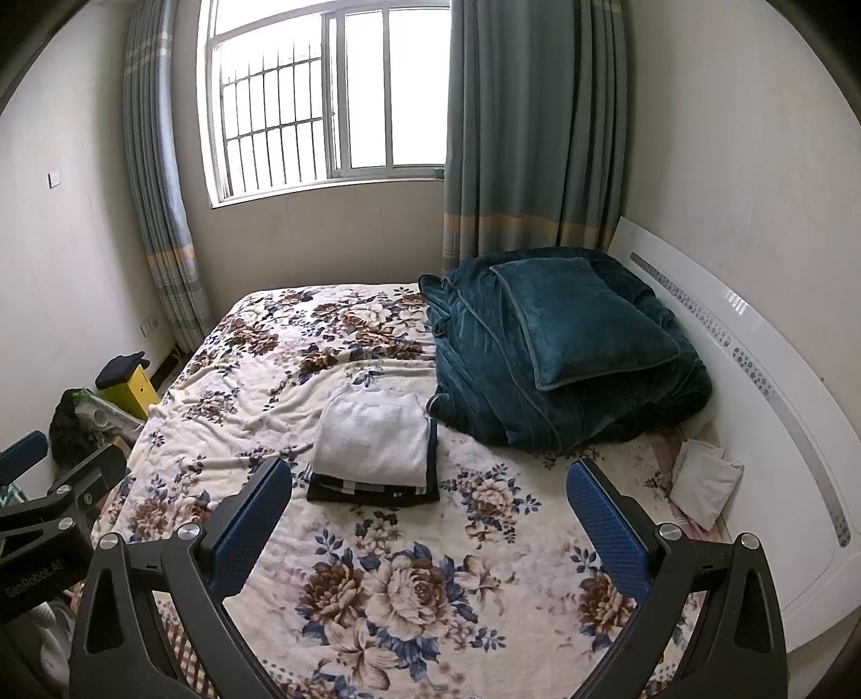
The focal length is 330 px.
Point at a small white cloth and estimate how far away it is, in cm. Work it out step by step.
Position in the image: (372, 435)
Endpoints: (318, 430), (428, 442)
Span in pixels = sqrt((428 - 318)^2 + (442 - 430)^2) = 111 px
True span: about 22.6 cm
Depth = focal length * true span / span in pixels = 330 * 22.6 / 111 = 67.2 cm
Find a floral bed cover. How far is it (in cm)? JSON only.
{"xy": [485, 593], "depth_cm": 44.4}
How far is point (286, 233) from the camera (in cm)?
137.5
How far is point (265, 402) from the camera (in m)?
0.79
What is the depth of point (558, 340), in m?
0.65
